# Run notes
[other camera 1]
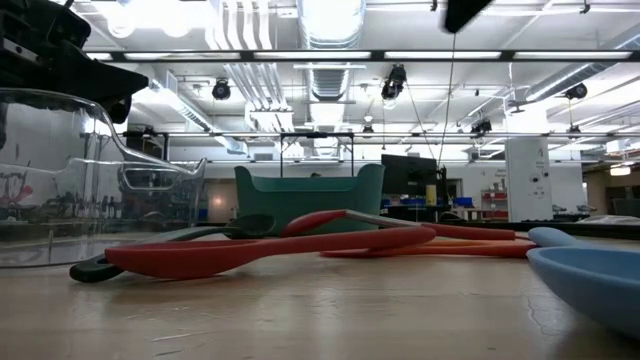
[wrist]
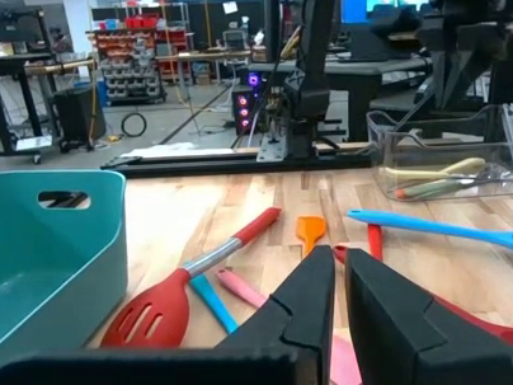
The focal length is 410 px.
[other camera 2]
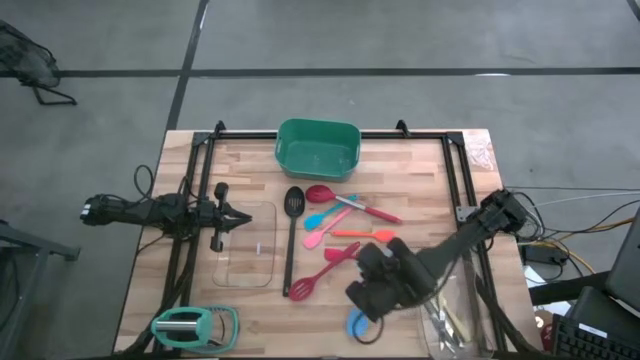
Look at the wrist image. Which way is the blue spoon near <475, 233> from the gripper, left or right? right
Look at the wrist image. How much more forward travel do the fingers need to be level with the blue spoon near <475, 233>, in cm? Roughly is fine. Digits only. 35
